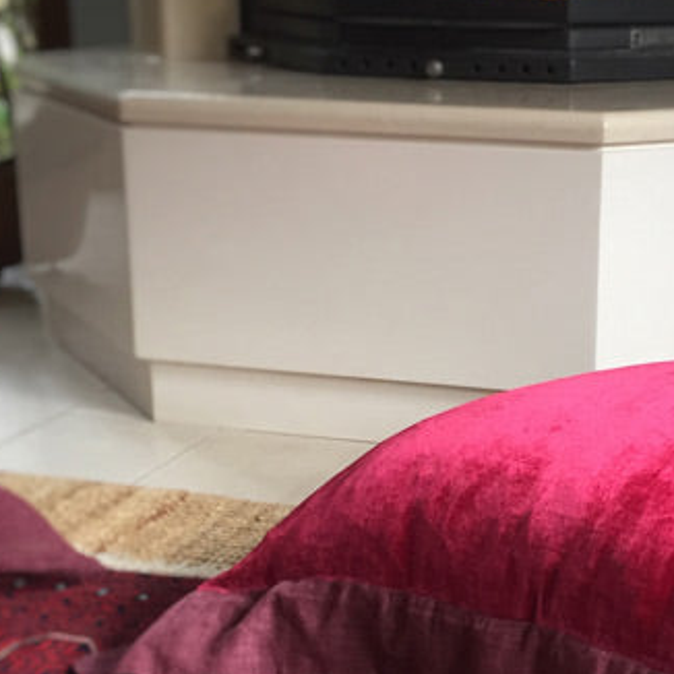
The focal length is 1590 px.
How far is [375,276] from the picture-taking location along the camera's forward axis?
1689 mm

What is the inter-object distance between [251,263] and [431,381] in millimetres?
232

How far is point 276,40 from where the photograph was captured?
6.78ft

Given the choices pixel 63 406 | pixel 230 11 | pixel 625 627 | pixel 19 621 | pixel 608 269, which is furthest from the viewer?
pixel 230 11

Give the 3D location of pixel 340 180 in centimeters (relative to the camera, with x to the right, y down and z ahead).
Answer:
(0, -16, 169)

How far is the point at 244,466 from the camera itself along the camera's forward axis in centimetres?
162

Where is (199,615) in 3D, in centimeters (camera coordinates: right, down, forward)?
(-9, 17, 99)

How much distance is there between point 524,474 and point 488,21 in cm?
102

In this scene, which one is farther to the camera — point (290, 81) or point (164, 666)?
point (290, 81)

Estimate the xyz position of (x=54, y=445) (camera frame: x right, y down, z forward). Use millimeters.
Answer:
(-208, 81, 1197)

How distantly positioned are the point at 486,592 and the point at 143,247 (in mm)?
954

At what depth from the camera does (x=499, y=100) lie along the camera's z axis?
1.67m

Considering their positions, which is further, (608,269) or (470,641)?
(608,269)

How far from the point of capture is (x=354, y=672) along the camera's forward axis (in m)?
0.97

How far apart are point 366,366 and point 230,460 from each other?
0.61ft

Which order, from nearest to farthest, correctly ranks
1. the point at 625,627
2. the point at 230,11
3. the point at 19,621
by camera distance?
the point at 19,621 → the point at 625,627 → the point at 230,11

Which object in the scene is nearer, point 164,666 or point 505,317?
point 164,666

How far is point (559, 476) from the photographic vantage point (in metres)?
0.91

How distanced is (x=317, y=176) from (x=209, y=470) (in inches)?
13.3

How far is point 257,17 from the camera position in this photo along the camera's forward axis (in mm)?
2133

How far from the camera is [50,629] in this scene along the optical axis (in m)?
0.66

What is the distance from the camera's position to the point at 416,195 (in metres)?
1.66

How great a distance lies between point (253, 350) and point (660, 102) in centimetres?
51
